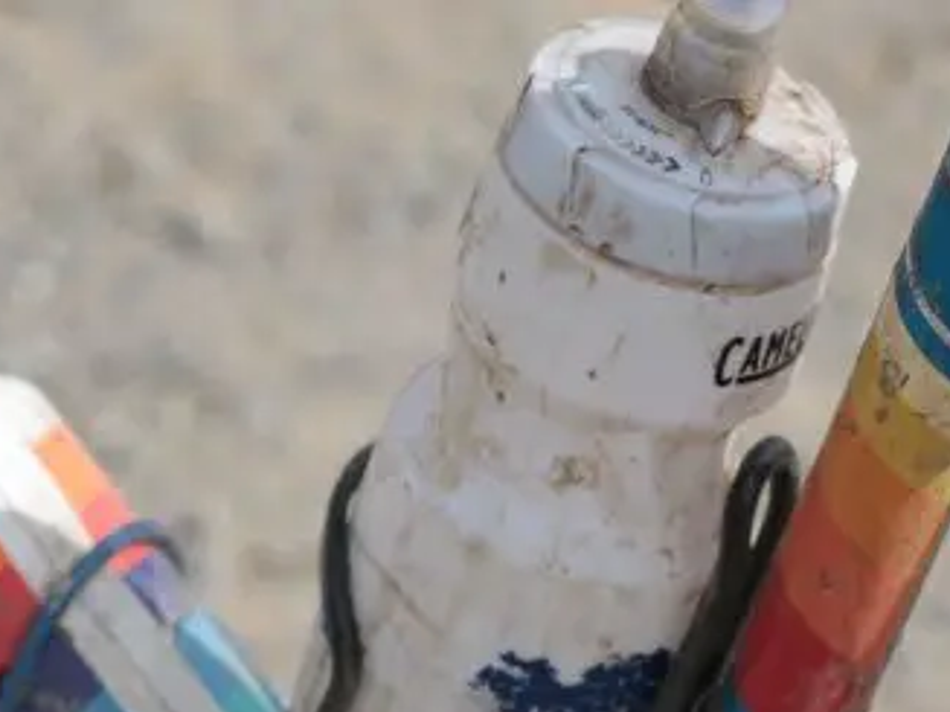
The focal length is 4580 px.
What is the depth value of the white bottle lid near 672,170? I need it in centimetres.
92.6
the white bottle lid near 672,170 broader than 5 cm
Yes.
